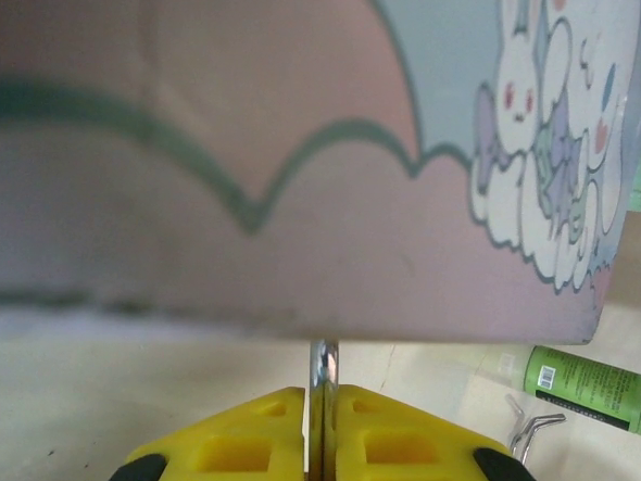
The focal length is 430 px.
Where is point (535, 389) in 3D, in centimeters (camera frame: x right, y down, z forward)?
(20.1, 14.0, 40.0)

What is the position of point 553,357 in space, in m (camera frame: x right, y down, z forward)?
(0.217, 0.109, 0.398)

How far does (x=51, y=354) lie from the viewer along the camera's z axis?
8.2cm

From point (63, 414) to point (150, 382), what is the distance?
19 millimetres

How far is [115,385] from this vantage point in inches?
3.65

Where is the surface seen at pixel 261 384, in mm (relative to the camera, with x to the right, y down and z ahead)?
(-18, 44, 129)

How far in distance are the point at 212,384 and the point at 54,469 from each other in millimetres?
39

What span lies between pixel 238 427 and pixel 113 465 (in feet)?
0.151

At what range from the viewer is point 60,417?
85 millimetres

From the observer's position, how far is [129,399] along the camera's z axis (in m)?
0.096

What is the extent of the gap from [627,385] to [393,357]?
0.287m

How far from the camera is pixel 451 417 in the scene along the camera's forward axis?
26.6 centimetres

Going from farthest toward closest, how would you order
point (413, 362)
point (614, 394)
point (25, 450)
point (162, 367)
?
point (614, 394)
point (413, 362)
point (162, 367)
point (25, 450)

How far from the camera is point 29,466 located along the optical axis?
0.082 m

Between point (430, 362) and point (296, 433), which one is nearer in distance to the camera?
point (296, 433)

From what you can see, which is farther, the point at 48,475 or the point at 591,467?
the point at 591,467

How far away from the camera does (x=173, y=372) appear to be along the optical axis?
104mm

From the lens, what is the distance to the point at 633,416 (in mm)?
349

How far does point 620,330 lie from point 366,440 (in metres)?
0.669

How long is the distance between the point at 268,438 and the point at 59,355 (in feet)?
0.153

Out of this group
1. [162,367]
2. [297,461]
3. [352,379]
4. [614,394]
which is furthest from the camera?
[614,394]

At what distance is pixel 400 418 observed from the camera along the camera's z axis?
0.073m

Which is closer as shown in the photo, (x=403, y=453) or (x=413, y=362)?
(x=403, y=453)
